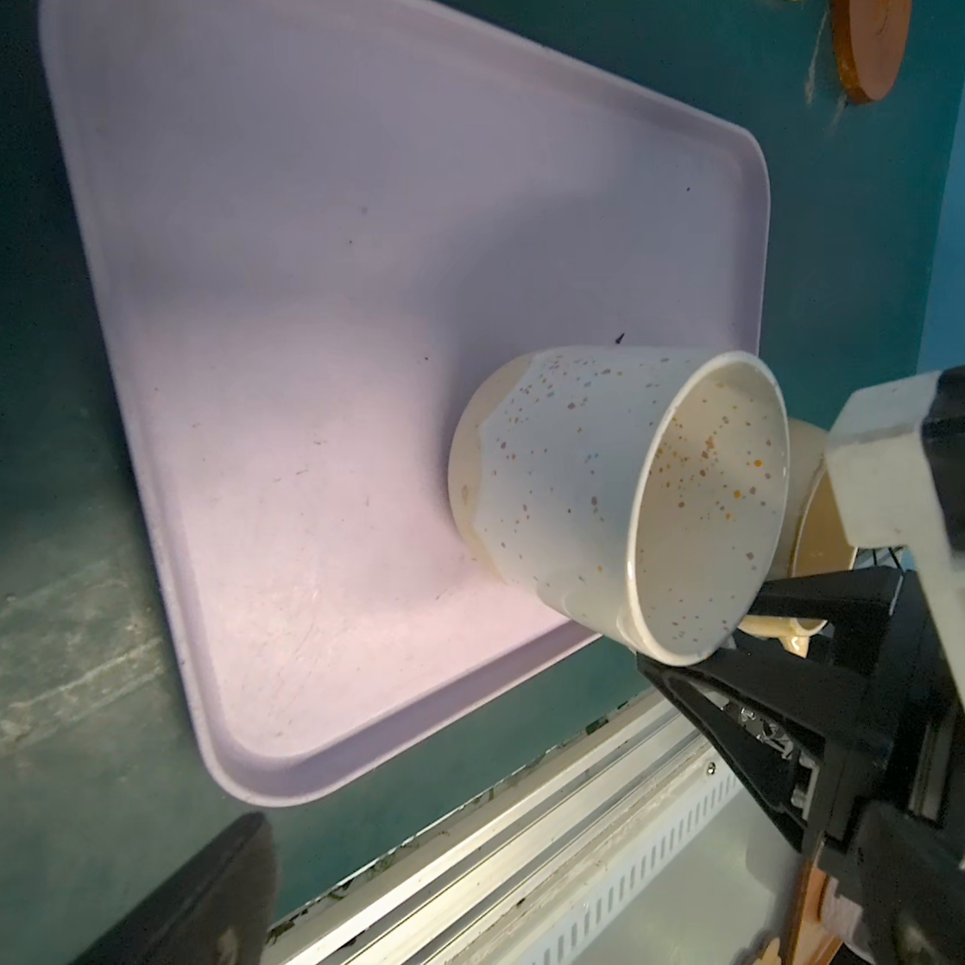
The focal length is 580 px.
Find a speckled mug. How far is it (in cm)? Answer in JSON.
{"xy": [618, 456], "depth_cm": 16.0}
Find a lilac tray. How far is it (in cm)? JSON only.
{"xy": [377, 200], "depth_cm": 17.5}
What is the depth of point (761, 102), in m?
0.315
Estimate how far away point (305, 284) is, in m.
0.165
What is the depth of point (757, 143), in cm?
31.9
